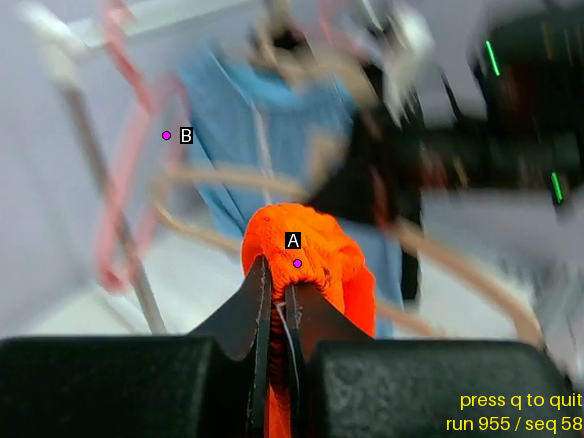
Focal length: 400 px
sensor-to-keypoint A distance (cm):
11.7
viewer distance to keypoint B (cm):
83.9
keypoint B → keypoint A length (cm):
79.3
